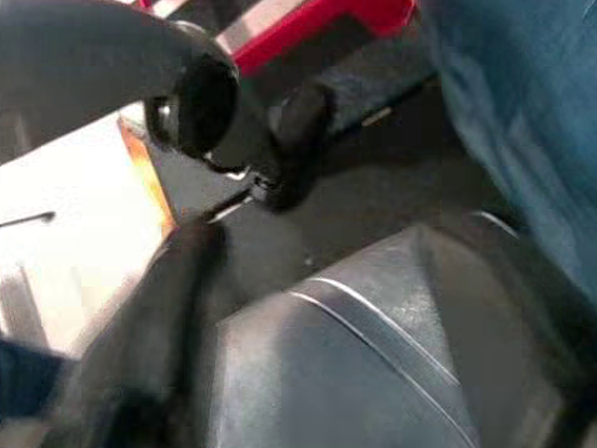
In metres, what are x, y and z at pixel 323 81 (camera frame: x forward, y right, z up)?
(0.755, 0.037, 0.213)

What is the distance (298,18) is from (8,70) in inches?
22.83

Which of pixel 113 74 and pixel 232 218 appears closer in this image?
pixel 113 74

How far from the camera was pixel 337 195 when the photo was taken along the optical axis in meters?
0.78

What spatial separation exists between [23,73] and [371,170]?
1.870 ft

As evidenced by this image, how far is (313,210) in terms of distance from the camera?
2.597 feet

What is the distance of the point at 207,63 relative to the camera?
391mm

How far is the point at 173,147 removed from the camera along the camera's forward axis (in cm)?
41.8

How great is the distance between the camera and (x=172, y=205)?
88.0 cm

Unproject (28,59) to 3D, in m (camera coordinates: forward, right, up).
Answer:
(0.237, -0.131, 0.079)

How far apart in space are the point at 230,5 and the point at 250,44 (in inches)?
3.51

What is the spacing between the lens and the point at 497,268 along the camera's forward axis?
0.08 meters

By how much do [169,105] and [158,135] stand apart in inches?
1.37

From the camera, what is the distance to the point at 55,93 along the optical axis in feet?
0.85

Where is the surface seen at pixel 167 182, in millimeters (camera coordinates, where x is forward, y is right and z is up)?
(884, -231, 74)

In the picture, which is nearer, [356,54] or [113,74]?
[113,74]

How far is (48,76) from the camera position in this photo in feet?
0.82

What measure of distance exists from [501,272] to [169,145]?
0.37m

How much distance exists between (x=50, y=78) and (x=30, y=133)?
3.1 centimetres

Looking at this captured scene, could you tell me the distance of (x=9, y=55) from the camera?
227 millimetres
